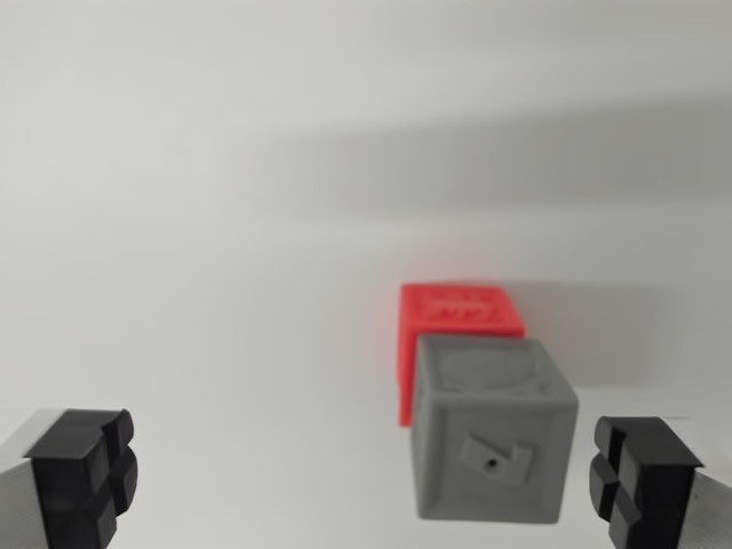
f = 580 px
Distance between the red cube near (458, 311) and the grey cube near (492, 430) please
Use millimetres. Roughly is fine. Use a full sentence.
distance from the red cube near (458, 311) to the grey cube near (492, 430) is roughly 74 mm
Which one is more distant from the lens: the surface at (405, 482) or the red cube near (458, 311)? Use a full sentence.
In this photo, of the surface at (405, 482) and the red cube near (458, 311), the more distant one is the surface at (405, 482).
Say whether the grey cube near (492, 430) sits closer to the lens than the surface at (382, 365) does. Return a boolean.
True
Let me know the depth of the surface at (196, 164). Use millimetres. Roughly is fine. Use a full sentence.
Seen from the camera, the surface at (196, 164) lies at a depth of 290 mm.
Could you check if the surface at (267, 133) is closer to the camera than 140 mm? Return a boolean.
False
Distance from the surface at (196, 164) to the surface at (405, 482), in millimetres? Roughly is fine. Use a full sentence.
The distance of the surface at (405, 482) from the surface at (196, 164) is about 214 mm.
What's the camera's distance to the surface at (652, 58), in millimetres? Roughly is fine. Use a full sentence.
The camera sees the surface at (652, 58) at a depth of 272 mm.
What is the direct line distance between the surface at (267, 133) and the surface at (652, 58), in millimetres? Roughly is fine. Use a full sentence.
A string stretched from the surface at (267, 133) to the surface at (652, 58) would measure 185 mm.
